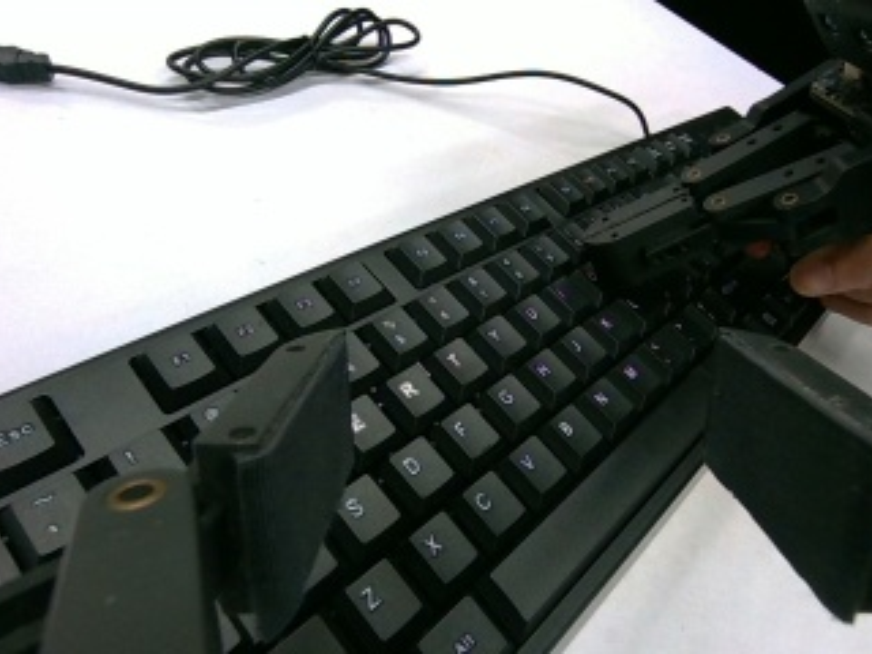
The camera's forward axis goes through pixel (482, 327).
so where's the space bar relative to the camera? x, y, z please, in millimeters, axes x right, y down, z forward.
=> [13, 64, 150]
